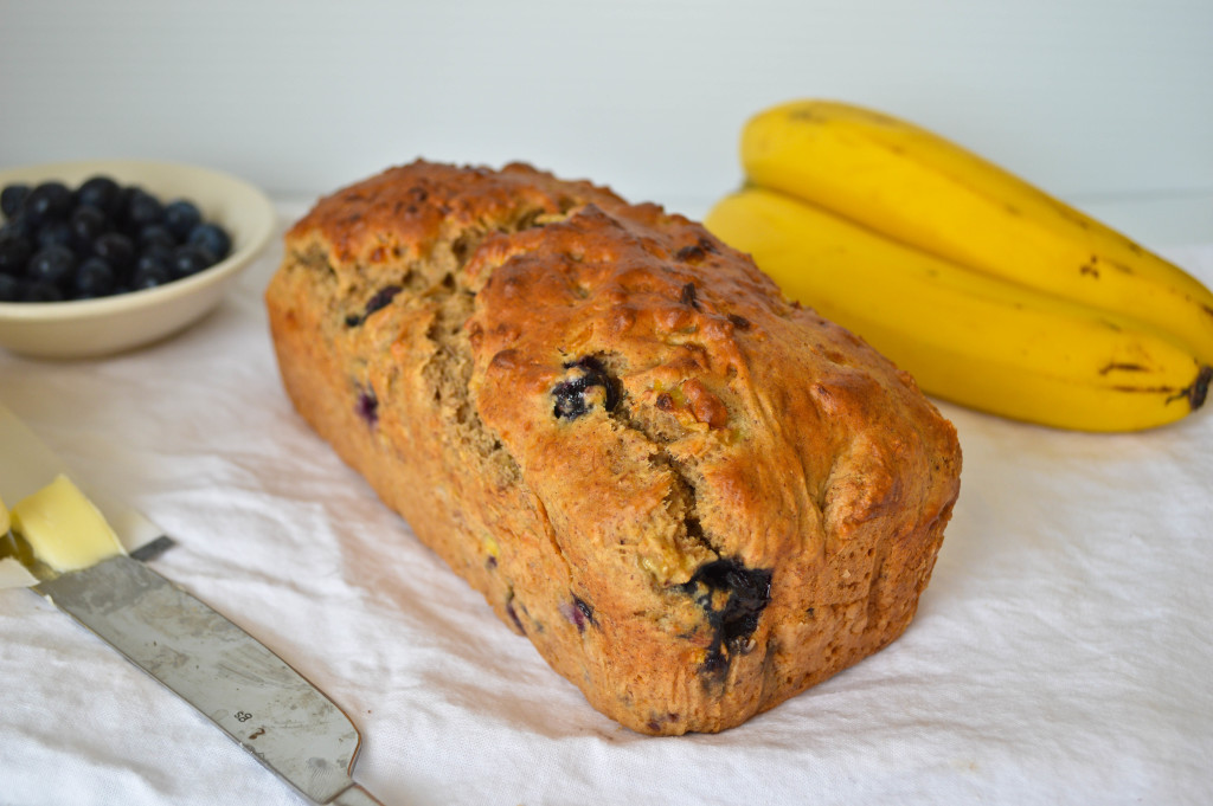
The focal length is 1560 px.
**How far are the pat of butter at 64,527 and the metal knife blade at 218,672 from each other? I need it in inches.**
About 2.6 inches.

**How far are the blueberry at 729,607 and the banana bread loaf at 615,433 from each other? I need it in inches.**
About 1.8 inches.

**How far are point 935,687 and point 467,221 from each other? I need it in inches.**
About 6.9 inches.

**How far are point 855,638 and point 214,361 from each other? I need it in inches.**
About 9.7 inches.

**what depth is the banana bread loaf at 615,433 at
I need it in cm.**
Roughly 35.4 centimeters.

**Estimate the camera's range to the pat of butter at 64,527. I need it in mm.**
Approximately 401 millimeters.

